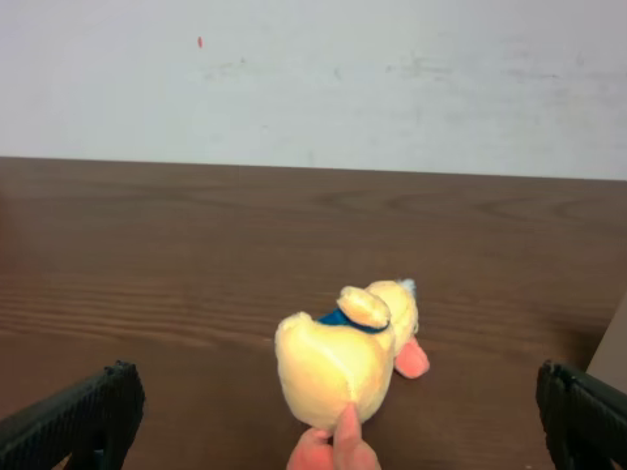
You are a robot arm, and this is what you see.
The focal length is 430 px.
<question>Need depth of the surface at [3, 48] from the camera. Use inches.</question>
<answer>~22.1 inches</answer>
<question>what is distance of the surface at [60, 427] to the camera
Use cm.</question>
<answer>~7.3 centimeters</answer>
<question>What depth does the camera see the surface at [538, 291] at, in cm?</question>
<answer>~37.5 centimeters</answer>
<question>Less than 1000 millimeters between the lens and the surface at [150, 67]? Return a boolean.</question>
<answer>true</answer>
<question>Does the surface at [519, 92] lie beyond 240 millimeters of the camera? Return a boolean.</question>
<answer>true</answer>
